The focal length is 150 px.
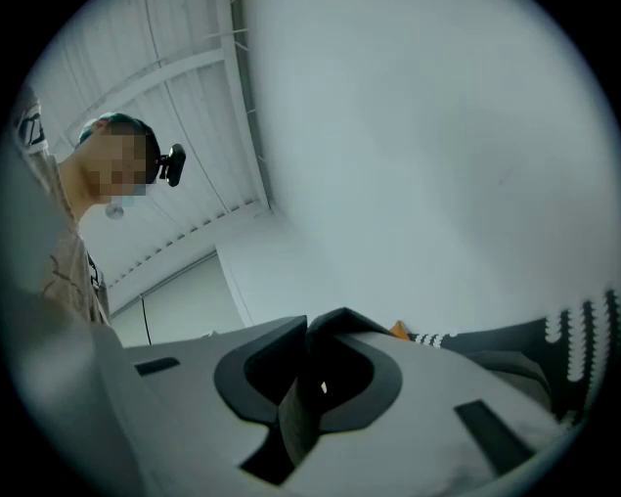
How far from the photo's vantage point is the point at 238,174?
5.664 feet

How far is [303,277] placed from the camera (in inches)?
69.99

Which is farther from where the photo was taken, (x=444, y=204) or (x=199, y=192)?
(x=199, y=192)

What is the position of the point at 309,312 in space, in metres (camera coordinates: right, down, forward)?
(-0.011, 0.727, 1.601)

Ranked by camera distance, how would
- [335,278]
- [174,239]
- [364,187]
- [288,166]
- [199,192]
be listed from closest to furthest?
[364,187] → [288,166] → [335,278] → [199,192] → [174,239]

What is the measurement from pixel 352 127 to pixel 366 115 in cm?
8.0

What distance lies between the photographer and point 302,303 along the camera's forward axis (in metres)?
1.644

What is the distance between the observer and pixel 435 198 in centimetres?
33.8

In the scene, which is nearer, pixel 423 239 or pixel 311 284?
pixel 423 239

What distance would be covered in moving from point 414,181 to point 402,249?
0.901 feet

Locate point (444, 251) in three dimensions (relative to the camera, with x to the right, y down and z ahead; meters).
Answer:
(0.429, 0.014, 0.377)

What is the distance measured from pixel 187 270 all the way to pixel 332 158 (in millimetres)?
2579

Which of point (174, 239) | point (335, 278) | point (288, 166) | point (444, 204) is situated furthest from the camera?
point (174, 239)

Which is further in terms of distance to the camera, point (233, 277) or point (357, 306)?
point (233, 277)

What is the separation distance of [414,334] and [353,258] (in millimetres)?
562

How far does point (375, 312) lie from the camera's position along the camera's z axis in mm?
945

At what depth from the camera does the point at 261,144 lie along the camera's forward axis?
56.55 inches

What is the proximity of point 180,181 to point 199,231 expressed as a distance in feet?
2.867

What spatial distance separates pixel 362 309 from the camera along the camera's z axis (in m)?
1.111

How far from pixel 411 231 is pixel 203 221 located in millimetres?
2532

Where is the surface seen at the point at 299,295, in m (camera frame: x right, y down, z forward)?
(-0.126, 0.557, 1.684)

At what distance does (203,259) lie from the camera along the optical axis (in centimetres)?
202.8

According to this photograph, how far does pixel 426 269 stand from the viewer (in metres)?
0.466
